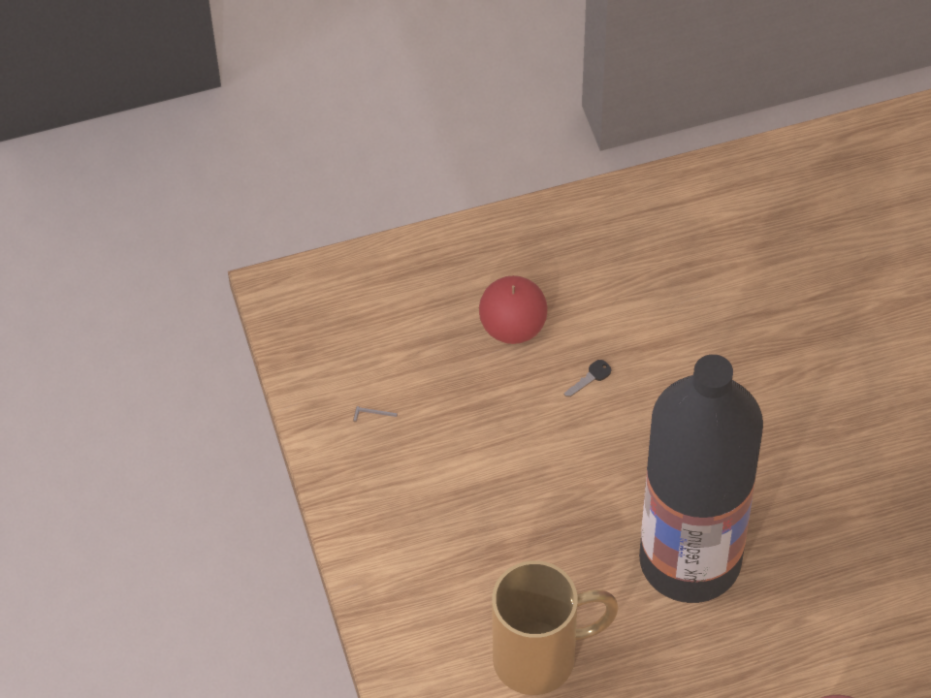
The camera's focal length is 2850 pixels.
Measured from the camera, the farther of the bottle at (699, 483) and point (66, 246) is point (66, 246).
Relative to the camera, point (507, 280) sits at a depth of 2.5m.
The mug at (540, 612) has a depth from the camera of 2.4m.
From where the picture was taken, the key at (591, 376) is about 2.5m away.
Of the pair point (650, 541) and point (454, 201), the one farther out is point (454, 201).
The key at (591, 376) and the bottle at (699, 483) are 0.3m apart.
